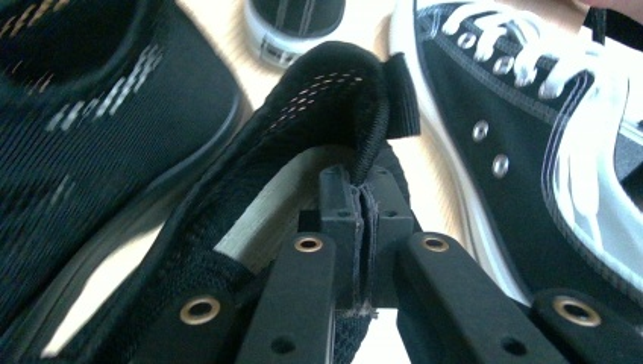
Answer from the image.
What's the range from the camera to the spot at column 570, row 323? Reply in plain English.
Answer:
The spot at column 570, row 323 sits about 5.4 cm away.
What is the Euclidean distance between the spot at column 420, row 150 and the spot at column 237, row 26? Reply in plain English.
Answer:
My estimate is 16.8 cm.
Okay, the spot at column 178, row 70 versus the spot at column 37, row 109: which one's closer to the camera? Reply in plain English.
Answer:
That's the spot at column 37, row 109.
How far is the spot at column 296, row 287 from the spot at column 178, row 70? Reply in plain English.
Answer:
About 10.8 cm apart.
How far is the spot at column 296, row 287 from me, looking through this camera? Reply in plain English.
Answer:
Roughly 6.1 cm from the viewpoint.
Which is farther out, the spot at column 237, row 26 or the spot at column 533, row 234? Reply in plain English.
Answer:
Probably the spot at column 237, row 26.
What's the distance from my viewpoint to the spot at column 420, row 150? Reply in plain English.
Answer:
It's roughly 22.1 cm from the lens.
